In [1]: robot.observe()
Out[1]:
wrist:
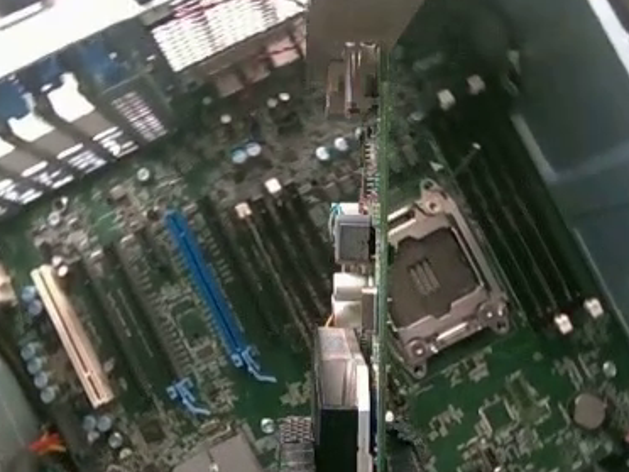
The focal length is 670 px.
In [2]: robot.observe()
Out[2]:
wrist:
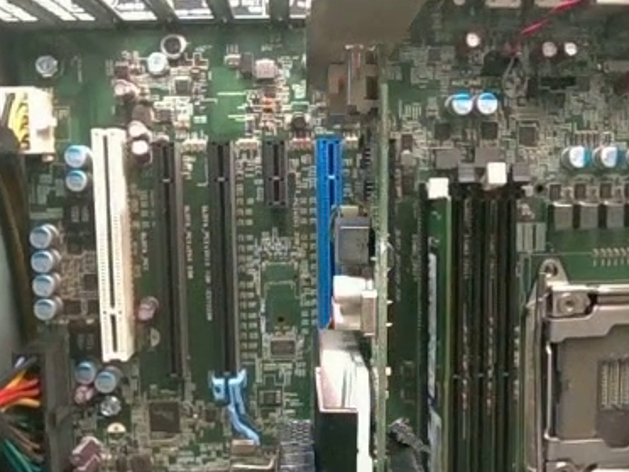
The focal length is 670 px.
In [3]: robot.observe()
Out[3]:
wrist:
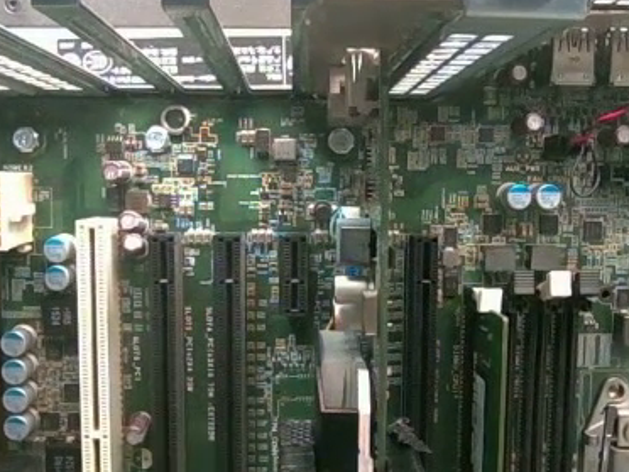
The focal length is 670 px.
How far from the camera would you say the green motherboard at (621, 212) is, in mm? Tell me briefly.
Looks like 217 millimetres.
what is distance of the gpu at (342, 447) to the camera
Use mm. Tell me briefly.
Looks like 131 millimetres.
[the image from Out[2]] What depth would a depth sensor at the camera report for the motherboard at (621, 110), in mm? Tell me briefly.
Roughly 259 millimetres.
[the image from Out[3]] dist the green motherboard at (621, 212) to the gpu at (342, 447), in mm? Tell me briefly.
Straight line: 137 millimetres.
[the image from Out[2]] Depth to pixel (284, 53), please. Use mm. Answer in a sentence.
It's roughly 252 millimetres from the lens.
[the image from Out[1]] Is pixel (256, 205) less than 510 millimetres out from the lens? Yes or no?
Yes
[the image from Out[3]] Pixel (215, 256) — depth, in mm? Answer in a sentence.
It's roughly 213 millimetres from the lens.
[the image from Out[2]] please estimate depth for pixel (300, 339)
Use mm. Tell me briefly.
Approximately 263 millimetres.
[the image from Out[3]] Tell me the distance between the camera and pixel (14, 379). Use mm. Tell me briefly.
Estimated at 210 millimetres.
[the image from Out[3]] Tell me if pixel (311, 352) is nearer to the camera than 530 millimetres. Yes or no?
Yes
